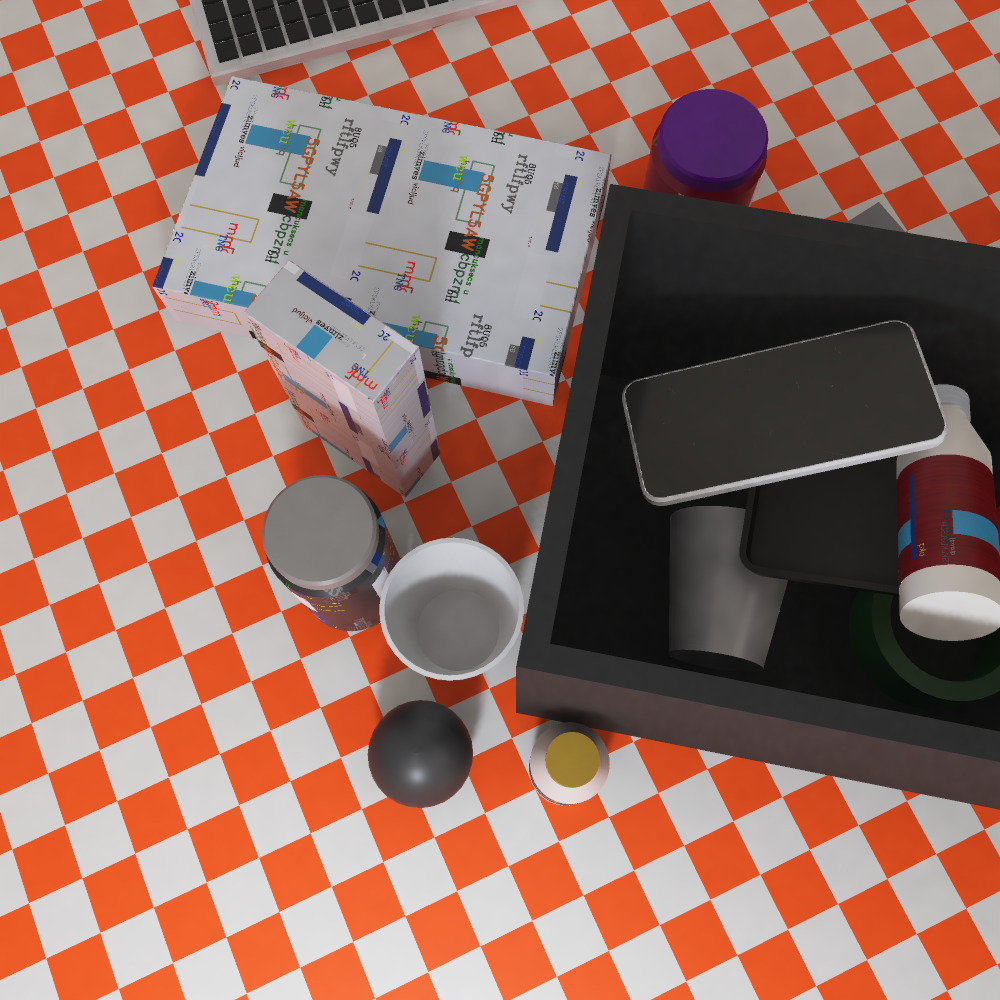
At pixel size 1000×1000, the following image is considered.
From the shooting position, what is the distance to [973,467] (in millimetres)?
547

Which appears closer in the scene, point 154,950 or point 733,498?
point 154,950

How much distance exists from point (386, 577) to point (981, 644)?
0.40 m

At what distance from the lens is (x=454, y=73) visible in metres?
0.85

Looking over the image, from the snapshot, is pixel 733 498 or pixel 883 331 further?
pixel 733 498

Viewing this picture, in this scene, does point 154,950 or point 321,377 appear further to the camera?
point 154,950

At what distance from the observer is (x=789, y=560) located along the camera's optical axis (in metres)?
0.64

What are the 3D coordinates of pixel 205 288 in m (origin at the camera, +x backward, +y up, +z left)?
(-0.740, 0.145, 0.202)

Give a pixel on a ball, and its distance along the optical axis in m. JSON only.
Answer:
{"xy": [420, 754], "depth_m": 0.638}

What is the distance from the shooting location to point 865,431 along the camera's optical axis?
0.56 metres

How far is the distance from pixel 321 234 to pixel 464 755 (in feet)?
1.21

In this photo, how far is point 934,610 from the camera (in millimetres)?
522

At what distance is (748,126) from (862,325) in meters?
0.17

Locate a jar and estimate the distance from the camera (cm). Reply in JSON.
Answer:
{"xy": [330, 550], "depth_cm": 59.9}

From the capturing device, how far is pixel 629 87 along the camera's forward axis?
33.32 inches

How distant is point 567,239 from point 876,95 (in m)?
0.30

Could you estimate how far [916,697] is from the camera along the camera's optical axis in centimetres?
67.7

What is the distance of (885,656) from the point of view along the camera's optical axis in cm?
66.5

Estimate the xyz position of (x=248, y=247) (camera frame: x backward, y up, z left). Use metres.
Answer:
(-0.749, 0.176, 0.175)
